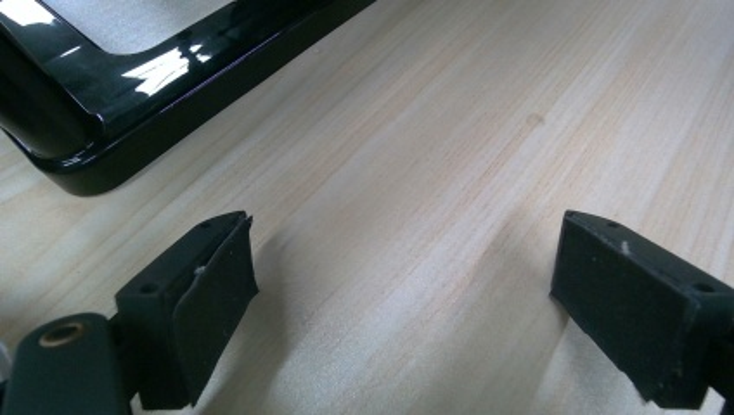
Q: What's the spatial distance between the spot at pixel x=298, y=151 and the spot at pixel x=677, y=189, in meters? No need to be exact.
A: About 0.12 m apart.
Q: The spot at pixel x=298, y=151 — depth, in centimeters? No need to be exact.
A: I'd estimate 12 cm.
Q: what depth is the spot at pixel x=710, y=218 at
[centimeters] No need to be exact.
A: The depth is 11 cm.
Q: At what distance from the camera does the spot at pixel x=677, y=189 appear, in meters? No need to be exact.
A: 0.12 m.
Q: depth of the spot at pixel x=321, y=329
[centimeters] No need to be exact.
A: Roughly 10 cm from the viewpoint.
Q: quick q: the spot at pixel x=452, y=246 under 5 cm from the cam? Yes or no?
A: No.
